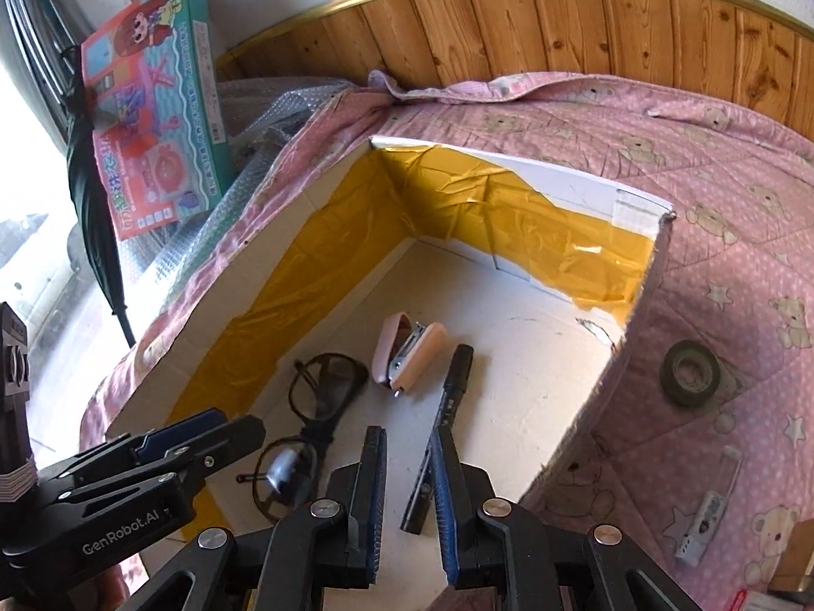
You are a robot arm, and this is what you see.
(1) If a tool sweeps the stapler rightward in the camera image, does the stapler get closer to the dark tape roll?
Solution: yes
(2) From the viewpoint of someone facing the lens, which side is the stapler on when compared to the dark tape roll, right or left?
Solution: right
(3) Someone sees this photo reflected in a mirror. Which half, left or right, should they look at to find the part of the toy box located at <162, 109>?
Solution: right
